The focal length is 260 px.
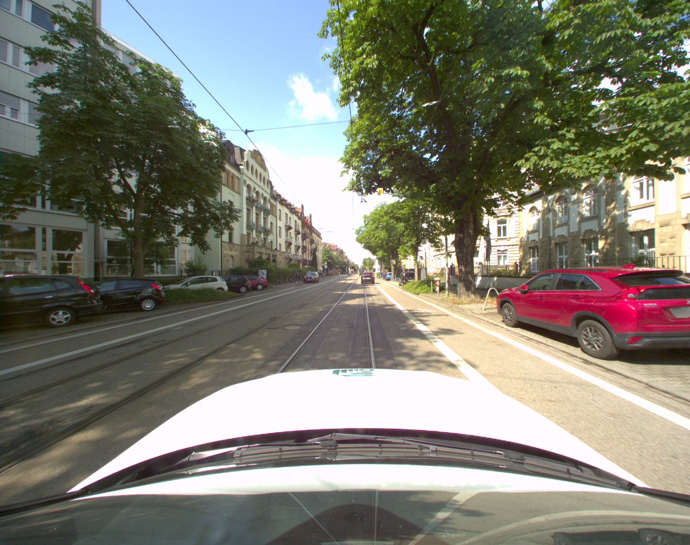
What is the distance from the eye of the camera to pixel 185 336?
6.30 m

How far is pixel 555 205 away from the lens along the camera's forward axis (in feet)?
66.3

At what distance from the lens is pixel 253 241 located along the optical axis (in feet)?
128

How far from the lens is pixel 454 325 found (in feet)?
25.0

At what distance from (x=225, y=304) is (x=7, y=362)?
882cm

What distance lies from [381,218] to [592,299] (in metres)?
34.4

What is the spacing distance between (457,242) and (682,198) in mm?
10599

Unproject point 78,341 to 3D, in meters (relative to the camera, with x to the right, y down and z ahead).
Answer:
(-6.48, 1.67, 6.17)

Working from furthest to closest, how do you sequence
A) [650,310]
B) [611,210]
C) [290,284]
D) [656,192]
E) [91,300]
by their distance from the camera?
[290,284], [611,210], [656,192], [91,300], [650,310]

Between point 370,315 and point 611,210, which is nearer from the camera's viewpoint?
point 370,315

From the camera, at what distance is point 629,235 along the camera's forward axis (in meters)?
14.7

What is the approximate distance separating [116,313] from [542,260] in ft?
92.4

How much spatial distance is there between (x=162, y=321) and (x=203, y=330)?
114 inches

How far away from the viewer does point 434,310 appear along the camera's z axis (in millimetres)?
10471

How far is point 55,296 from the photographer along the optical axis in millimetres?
7788

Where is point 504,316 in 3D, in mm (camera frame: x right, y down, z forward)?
(4589, 1316, 7648)

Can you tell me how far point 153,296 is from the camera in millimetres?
11260

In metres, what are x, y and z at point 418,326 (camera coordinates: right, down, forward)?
(1.99, 1.56, 7.42)

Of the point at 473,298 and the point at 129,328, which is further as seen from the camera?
the point at 473,298

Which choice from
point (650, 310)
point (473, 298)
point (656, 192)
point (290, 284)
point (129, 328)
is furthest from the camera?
point (290, 284)

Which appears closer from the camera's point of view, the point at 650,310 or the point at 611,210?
the point at 650,310

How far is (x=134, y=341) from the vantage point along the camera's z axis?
6139mm

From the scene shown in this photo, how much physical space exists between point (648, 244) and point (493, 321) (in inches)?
538
